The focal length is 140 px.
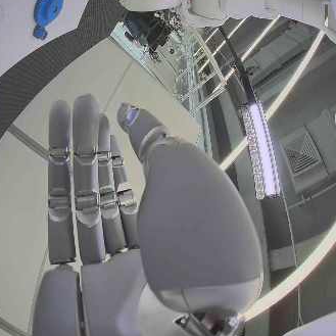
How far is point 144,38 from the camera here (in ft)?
4.904

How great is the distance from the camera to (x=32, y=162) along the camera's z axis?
1.815 feet

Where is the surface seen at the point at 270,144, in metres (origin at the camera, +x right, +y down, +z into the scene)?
(0.479, -0.084, 0.542)

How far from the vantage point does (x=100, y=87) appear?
1005 mm

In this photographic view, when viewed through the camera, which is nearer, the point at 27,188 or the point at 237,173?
the point at 27,188

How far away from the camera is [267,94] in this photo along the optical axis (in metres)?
2.515

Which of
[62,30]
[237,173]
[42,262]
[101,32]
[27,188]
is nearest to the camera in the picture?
[62,30]

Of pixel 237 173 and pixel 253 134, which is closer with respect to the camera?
pixel 253 134

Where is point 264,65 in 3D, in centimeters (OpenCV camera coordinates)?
(242.9, -199.6, 262.2)

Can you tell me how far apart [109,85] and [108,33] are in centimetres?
60.2

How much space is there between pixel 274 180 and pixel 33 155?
4.088 ft

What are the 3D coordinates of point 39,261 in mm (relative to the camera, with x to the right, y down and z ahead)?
(-956, 581, 663)

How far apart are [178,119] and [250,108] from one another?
0.893 metres

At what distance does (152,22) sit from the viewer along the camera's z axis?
1371 millimetres

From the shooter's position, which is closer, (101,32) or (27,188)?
(101,32)

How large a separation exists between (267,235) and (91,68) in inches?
105.10

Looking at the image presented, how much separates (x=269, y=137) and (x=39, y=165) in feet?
4.073

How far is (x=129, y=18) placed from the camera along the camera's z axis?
4.026ft

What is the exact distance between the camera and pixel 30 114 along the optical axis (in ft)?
1.796

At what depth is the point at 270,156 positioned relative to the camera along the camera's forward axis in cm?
54.0

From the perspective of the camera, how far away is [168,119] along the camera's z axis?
4.507ft

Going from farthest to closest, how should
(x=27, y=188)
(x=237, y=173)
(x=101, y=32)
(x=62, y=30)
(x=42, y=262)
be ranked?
(x=237, y=173) > (x=42, y=262) > (x=27, y=188) > (x=101, y=32) > (x=62, y=30)

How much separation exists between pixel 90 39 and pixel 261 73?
3.829 meters
